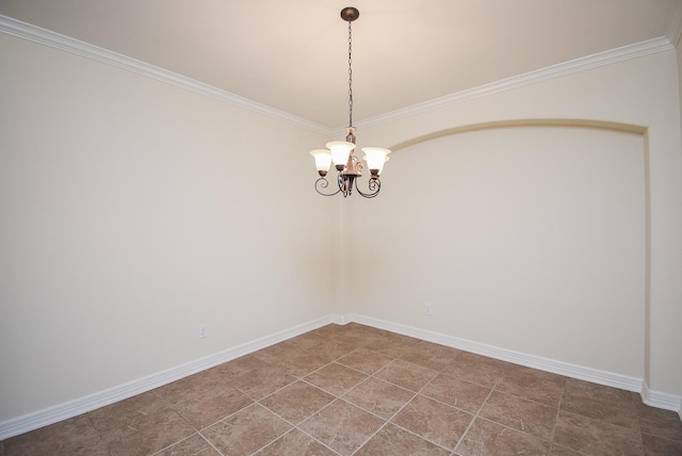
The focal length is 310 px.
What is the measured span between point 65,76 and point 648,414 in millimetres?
4856

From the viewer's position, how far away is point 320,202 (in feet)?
13.8

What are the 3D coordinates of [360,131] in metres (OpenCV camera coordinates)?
(0.26, -1.29, 4.10)

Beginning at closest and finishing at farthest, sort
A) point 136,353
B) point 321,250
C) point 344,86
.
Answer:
point 136,353, point 344,86, point 321,250

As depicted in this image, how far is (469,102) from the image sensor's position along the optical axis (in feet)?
10.3

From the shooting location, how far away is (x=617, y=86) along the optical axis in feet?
7.97

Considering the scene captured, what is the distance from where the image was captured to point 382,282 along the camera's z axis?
410cm

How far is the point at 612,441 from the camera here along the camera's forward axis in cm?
194

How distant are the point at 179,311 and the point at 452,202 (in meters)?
3.00

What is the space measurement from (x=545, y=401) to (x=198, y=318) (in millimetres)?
3047

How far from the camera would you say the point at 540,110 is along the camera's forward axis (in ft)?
9.00

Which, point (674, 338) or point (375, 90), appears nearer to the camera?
point (674, 338)

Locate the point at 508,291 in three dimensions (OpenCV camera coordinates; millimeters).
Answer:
(1704, 644, 3115)

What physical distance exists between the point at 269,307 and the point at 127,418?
1.60 metres

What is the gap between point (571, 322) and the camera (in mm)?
2777

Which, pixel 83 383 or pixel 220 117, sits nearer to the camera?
pixel 83 383

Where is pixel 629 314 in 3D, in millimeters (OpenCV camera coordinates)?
(2389, 720, 2543)

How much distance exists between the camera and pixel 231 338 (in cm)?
321

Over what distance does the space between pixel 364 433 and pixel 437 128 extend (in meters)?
2.93

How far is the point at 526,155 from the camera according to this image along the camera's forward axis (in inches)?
118

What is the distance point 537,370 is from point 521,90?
2.63 meters

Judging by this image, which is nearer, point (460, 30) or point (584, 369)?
point (460, 30)

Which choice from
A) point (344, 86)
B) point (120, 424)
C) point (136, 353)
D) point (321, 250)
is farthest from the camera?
point (321, 250)
